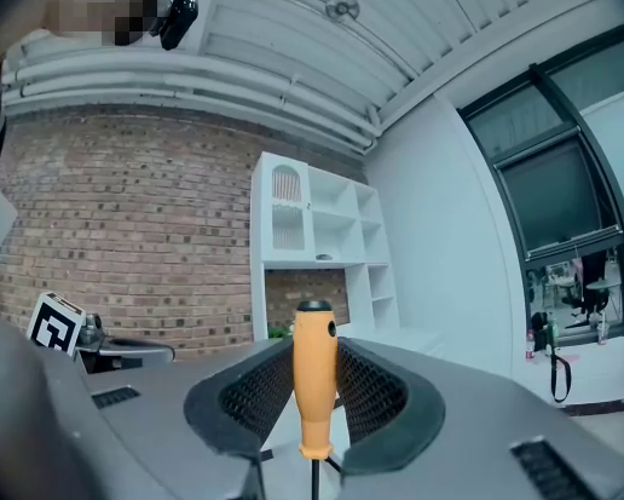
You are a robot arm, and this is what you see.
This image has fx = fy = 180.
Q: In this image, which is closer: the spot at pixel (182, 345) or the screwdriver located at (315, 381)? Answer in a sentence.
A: That's the screwdriver located at (315, 381).
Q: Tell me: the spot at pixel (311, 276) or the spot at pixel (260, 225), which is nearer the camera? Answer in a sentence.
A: Pretty sure it's the spot at pixel (260, 225).
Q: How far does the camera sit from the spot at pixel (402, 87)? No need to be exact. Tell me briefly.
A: 55 inches, roughly.
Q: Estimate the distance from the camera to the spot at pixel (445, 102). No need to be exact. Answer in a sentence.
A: That's 45 inches.
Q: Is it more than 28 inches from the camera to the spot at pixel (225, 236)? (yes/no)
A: yes
